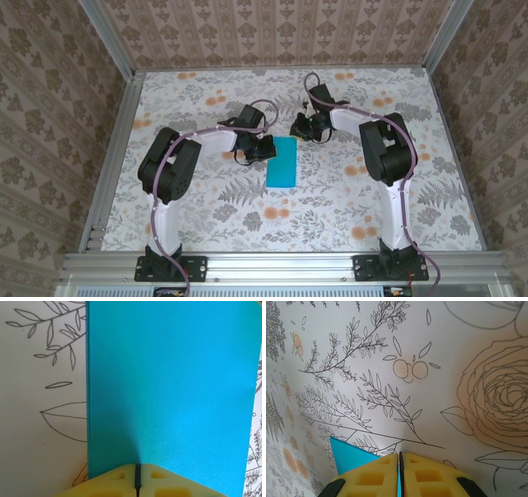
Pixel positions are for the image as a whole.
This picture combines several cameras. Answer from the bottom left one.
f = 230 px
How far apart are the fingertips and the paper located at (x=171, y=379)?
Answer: 42 mm
